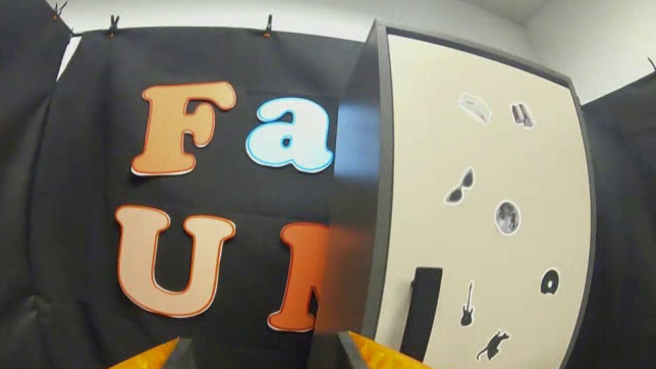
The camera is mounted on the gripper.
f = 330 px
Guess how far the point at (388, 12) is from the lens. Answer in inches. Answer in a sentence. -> Seen from the camera, the point at (388, 12) lies at a depth of 60.3 in.
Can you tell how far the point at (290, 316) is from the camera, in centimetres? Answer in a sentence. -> The point at (290, 316) is at a depth of 69.7 cm.
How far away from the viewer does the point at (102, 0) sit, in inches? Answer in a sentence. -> Looking through the camera, the point at (102, 0) is about 47.3 in away.
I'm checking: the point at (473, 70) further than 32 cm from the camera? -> yes
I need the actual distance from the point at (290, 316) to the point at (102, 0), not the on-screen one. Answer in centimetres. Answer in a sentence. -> Taking depth into account, the point at (290, 316) and the point at (102, 0) are 196.1 cm apart.
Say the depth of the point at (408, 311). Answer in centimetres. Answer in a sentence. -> From where the picture was taken, the point at (408, 311) is about 32.6 cm away.
